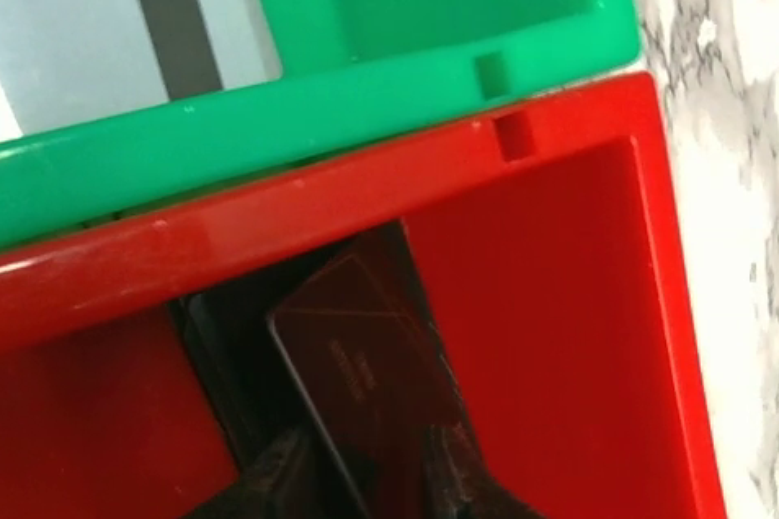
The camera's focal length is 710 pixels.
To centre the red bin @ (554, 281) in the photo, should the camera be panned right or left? Right
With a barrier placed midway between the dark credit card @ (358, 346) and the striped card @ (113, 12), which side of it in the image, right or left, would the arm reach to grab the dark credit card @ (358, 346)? Right
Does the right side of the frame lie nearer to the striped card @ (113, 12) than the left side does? No
